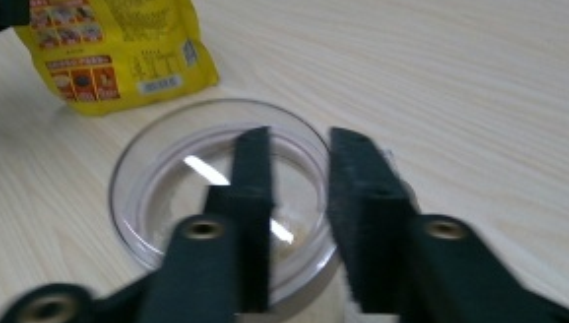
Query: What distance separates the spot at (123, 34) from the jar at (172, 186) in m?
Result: 0.176 m.
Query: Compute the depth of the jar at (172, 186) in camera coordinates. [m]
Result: 0.168 m.
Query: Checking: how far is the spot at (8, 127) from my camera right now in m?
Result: 0.335 m.
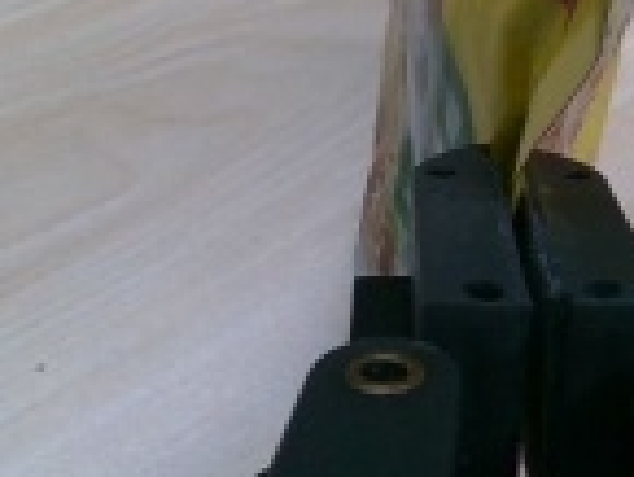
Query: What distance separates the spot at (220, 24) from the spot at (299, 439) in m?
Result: 0.186 m.
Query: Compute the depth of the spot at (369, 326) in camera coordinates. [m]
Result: 0.093 m.
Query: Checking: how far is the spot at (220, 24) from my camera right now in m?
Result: 0.241 m.
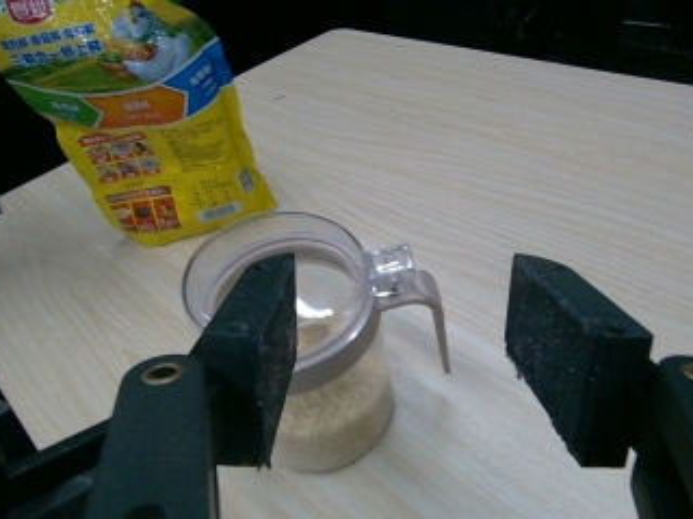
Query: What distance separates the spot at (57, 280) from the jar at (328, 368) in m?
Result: 0.303 m.
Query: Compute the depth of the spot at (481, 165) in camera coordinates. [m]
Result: 0.409 m.
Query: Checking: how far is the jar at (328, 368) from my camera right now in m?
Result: 0.179 m.
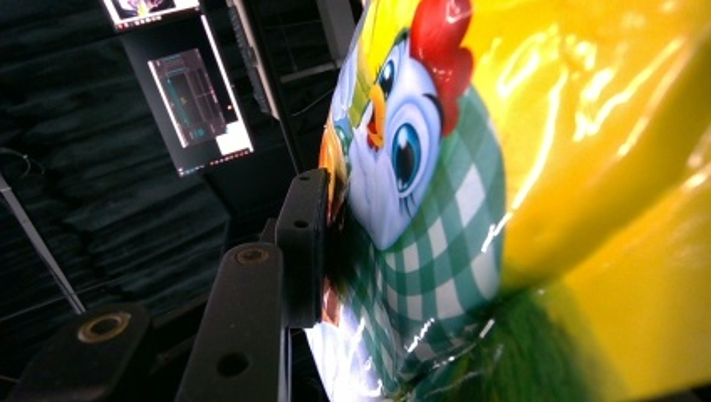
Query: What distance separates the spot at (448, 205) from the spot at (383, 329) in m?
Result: 0.038 m.
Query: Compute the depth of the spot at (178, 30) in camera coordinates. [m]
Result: 1.492 m.
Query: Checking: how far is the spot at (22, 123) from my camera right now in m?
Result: 1.859 m.
